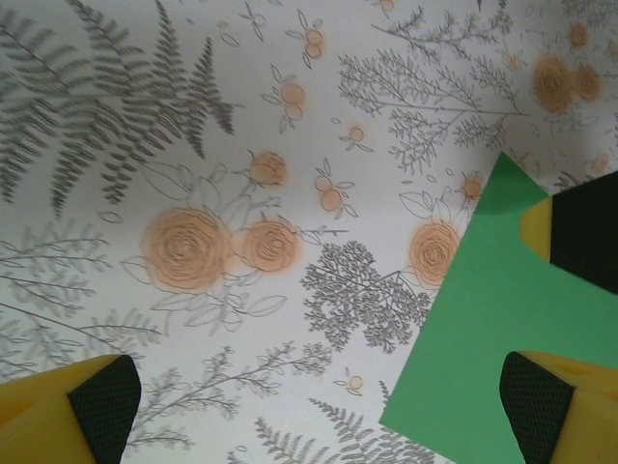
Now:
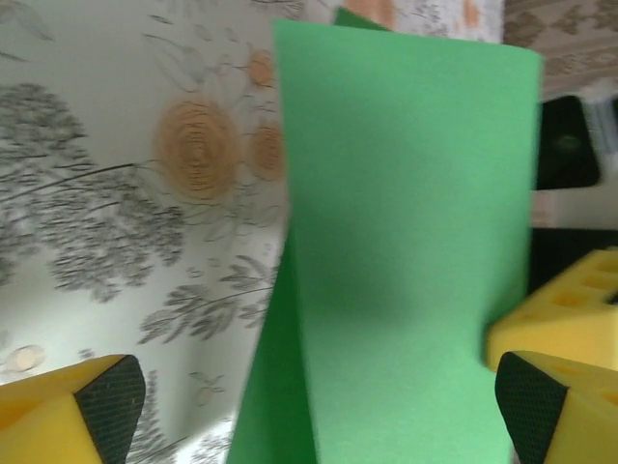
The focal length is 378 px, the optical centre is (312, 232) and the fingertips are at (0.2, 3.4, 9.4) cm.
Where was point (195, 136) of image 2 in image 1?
[432, 245]
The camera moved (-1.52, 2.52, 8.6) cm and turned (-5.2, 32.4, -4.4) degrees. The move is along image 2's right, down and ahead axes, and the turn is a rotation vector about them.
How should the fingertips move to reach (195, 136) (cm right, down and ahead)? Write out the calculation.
Same point in image 1: (432, 245)
Lens distortion: small
With the camera's turn undone = (432, 245) rotated by (5.2, -32.4, 4.4) degrees = (212, 211)
Parallax in y = 211 - 136 = 75 px
Pixels from centre = 211 - 232 = -21 px
Depth = (focal length · move down - pixels from centre · move ahead) / parallax = (378 · 2.52 - (-21) · 8.6) / 75 = (952.56 - (-180.6)) / 75 = 1133.16 / 75 = 15.1 cm
Right of the camera = (x - centre x) · depth / focal length = (195 - 312) · 15.1 / 378 = -4.7 cm
Down from the camera = (y - centre y) · depth / focal length = (136 - 232) · 15.1 / 378 = -3.8 cm
Offset = (right, down, depth) - fingertips = (-4.7, -3.8, 15.1) - (0.2, 3.4, 9.4) = (-4.9, -7.2, 5.7) cm
Between the fingers? no
